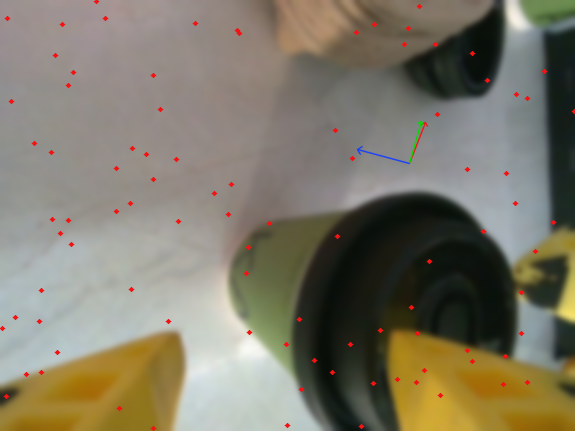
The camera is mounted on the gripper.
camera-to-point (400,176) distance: 26.8 centimetres
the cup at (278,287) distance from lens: 12.3 centimetres
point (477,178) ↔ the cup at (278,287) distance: 26.8 centimetres
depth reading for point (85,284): 16.7 centimetres
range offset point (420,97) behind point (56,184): 11.7 centimetres
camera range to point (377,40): 15.9 centimetres
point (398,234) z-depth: 10.4 centimetres
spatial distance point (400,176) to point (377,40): 12.8 centimetres
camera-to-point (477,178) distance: 31.5 centimetres
